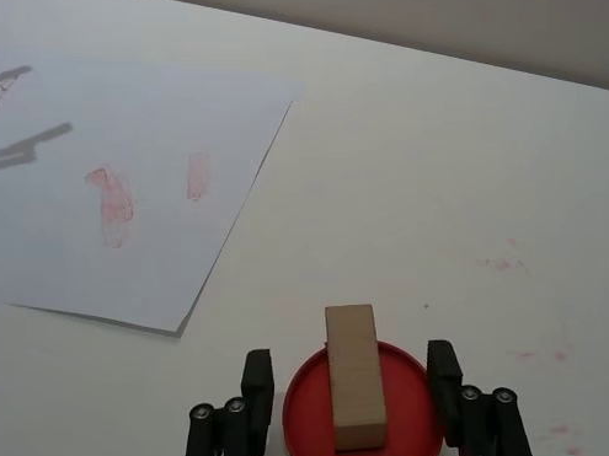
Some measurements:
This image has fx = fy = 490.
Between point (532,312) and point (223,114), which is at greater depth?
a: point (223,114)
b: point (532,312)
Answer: a
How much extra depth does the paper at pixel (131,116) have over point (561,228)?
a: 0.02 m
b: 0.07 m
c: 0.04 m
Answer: b
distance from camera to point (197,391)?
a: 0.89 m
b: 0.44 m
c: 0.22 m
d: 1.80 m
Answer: c
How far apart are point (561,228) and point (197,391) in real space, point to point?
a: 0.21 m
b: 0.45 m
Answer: a
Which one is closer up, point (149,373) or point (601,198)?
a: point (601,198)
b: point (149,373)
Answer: b
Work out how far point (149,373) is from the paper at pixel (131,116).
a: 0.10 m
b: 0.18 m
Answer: b
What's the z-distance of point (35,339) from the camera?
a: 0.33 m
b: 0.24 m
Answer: b
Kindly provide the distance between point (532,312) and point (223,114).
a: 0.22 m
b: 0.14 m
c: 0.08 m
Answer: a
